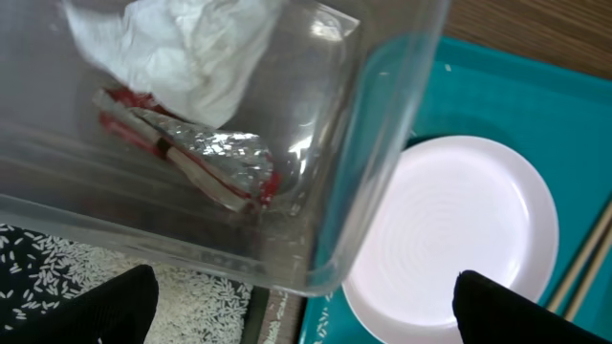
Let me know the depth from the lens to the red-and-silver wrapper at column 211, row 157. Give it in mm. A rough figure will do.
Its depth is about 214 millimetres.
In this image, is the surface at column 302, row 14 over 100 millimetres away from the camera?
yes
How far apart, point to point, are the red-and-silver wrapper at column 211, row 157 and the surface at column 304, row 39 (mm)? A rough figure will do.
111 millimetres
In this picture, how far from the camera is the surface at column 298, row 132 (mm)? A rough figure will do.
It's roughly 242 millimetres from the lens.
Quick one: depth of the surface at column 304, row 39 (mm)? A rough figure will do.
It's about 233 millimetres away.
